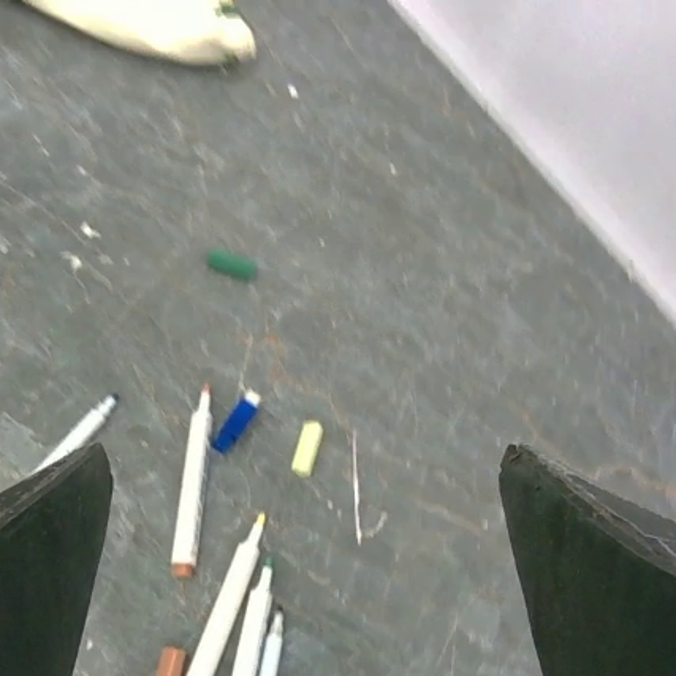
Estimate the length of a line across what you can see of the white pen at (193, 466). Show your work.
True size ~ 11.0 cm
Endpoints: (181, 578), (203, 387)
Size in the image = sqrt((203 - 181)**2 + (578 - 387)**2) = 192 px
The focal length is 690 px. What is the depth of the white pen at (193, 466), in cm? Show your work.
Distance = focal length * true size / size in the image = 690 * 11.0 / 192 = 39.5 cm
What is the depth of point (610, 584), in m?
0.096
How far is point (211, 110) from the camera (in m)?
0.495
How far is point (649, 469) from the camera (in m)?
0.488
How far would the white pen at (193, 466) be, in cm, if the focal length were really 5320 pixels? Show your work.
Distance = focal length * true size / size in the image = 5320 * 11.0 / 192 = 304.8 cm
